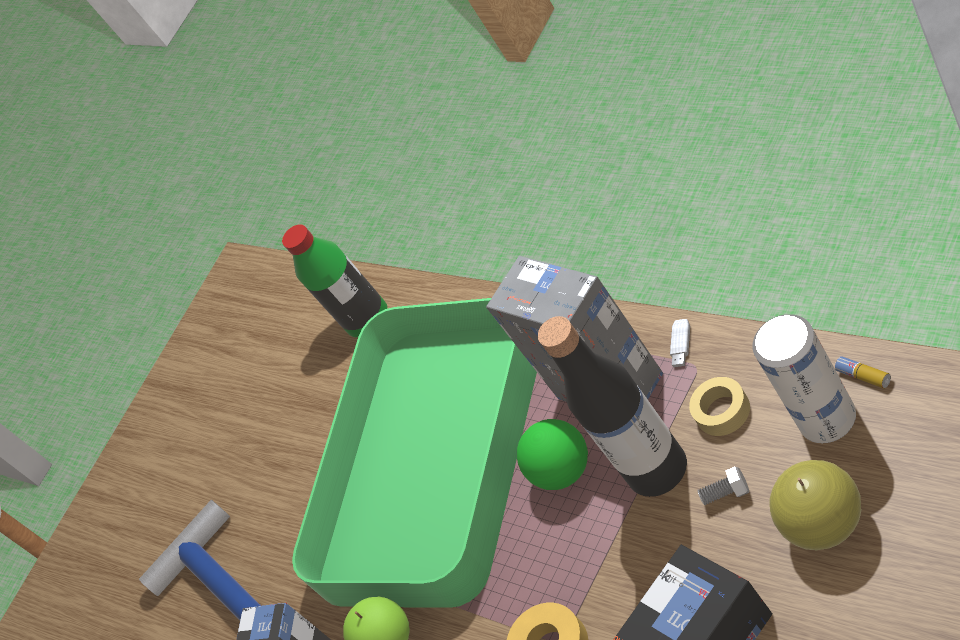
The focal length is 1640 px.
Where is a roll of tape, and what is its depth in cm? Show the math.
Position in the image: (726, 418)
Edges: (696, 422), (742, 391)
Size in pixels = √((742 − 696)² + (422 − 391)²) = 55 px
Actual size ≈ 5.1 cm
Depth = focal length × actual size ÷ size in pixels = 1640 × 5.1 ÷ 55 = 152.1 cm
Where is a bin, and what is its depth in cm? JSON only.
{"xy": [417, 459], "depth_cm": 165.7}
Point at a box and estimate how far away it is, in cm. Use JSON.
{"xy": [584, 308], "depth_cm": 146.2}
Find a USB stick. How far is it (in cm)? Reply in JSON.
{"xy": [680, 342], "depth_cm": 158.3}
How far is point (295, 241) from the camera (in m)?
1.701
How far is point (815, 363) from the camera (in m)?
1.373
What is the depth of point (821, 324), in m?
2.495
